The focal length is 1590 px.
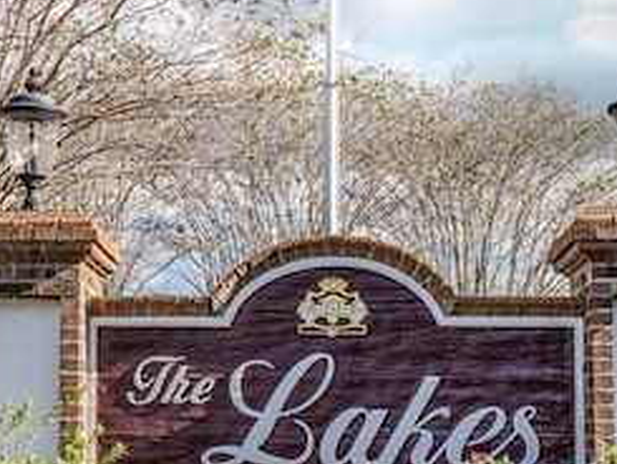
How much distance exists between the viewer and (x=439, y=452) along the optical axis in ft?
36.6

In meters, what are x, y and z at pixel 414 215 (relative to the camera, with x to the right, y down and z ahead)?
(2.20, -0.34, 33.07)

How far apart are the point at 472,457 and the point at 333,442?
97 centimetres

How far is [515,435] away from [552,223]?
888 inches

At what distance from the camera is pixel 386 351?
11.2 m

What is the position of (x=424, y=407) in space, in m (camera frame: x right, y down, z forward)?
(0.81, 1.21, 11.14)

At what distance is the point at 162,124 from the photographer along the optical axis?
1891 cm

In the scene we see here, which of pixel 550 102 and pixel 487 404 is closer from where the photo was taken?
pixel 487 404

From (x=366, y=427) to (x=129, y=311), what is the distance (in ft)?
6.03

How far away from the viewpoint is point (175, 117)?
747 inches

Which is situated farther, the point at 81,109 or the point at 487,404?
the point at 81,109

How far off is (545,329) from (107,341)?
307cm

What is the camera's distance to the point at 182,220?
32.4 m

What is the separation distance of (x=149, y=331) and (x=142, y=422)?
2.06ft

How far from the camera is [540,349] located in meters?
11.2

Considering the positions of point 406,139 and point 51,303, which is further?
point 406,139

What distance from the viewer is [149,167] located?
19.6 m

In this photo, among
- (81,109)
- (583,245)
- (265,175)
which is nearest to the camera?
(583,245)

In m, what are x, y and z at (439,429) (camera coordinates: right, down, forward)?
(0.91, 1.37, 11.15)

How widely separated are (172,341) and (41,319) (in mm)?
921

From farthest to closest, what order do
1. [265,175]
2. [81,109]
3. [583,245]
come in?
1. [265,175]
2. [81,109]
3. [583,245]

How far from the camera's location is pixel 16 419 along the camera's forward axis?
10.8 metres

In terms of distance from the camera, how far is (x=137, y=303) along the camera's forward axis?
440 inches
